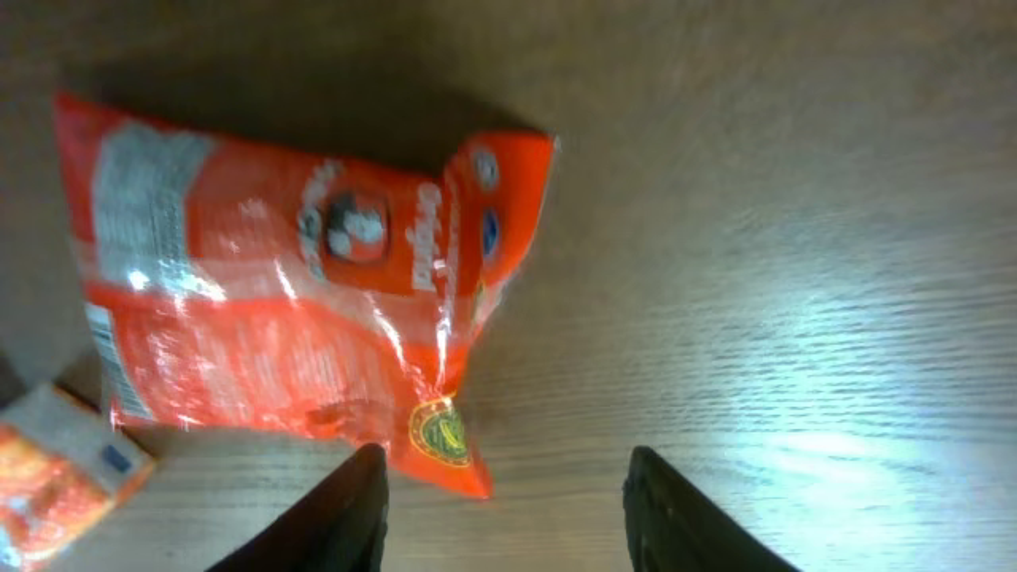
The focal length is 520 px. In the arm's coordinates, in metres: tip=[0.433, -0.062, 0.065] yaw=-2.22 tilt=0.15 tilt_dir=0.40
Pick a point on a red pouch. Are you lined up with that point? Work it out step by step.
Red pouch: at (297, 272)
Spot straight below the gripper: (536, 312)
Offset right in the picture ~ -0.058 m
Offset up in the picture ~ 0.024 m
Picture right, in the arm's axes = (cos(yaw), sin(yaw)) = (cos(-2.22), sin(-2.22)) = (-0.605, -0.797)
Picture up, in the arm's axes = (-sin(yaw), cos(yaw)) = (0.797, -0.605)
Move = offset right * picture right + offset up * picture up = -0.058 * (-0.605, -0.797) + 0.024 * (0.797, -0.605) = (0.054, 0.032) m
Goal = tip + move = (0.433, -0.062) + (0.054, 0.032) = (0.487, -0.030) m
Distance to move = sqrt(0.054**2 + 0.032**2) = 0.063 m
Lined up (within 0.02 m)? 0.063 >= 0.02, so no
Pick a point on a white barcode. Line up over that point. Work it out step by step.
White barcode: at (100, 320)
Spot straight below the gripper: (536, 312)
Offset right in the picture ~ -0.125 m
Offset up in the picture ~ 0.004 m
Picture right, in the arm's axes = (cos(yaw), sin(yaw)) = (cos(-2.22), sin(-2.22)) = (-0.605, -0.797)
Picture up, in the arm's axes = (-sin(yaw), cos(yaw)) = (0.797, -0.605)
Move = offset right * picture right + offset up * picture up = -0.125 * (-0.605, -0.797) + 0.004 * (0.797, -0.605) = (0.079, 0.097) m
Goal = tip + move = (0.433, -0.062) + (0.079, 0.097) = (0.512, 0.035) m
Distance to move = sqrt(0.079**2 + 0.097**2) = 0.125 m
Lined up already (within 0.02 m)? 0.125 >= 0.02, so no
